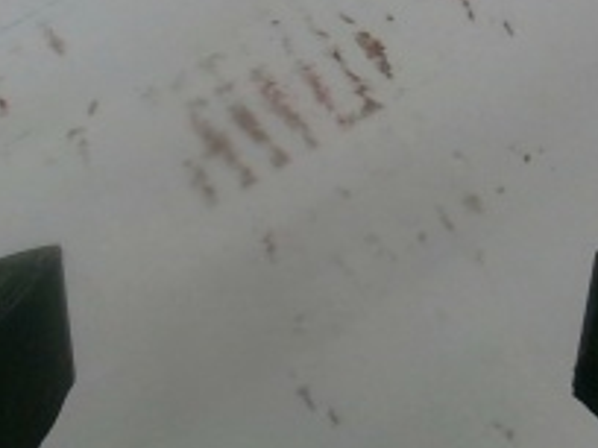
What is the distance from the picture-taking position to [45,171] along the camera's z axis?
17.7cm

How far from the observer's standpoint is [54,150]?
7.02 inches

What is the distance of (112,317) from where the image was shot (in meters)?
0.175

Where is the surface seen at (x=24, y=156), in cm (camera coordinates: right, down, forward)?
(-7.8, -1.9, 17.7)

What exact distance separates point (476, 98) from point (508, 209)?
3.6cm

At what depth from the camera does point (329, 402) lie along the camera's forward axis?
0.597ft

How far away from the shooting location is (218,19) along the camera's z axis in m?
0.190

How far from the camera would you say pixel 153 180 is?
7.15 inches

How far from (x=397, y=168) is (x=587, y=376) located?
104mm

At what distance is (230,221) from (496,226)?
8.0 cm

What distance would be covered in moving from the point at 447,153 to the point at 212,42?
0.078m

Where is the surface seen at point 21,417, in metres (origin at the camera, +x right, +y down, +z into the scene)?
(-0.037, 0.026, 0.082)

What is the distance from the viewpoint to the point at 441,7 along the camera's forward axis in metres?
0.202

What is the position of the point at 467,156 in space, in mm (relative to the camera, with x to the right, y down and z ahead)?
(51, -20, 197)

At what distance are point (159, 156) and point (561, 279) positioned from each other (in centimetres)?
12.6

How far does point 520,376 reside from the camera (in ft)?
0.629

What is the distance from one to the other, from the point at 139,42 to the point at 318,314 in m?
0.095

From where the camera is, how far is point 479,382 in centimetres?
19.0
